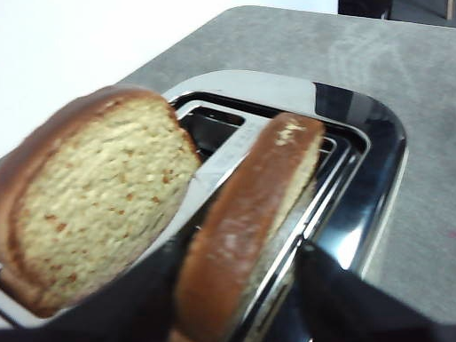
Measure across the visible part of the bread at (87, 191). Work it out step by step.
Real span ≈ 9.8 cm
Edges: (2, 263), (175, 119)
Span in the image = √((175 - 2)² + (263 - 119)²) = 225 px
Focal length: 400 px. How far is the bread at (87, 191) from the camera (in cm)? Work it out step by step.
Distance = focal length · real span / span in the image = 400 · 9.8 / 225 = 17.4 cm
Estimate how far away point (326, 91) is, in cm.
24.4
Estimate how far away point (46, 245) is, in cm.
15.7
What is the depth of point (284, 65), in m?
0.67
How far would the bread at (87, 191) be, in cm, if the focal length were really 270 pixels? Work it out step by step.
Distance = focal length · real span / span in the image = 270 · 9.8 / 225 = 11.8 cm
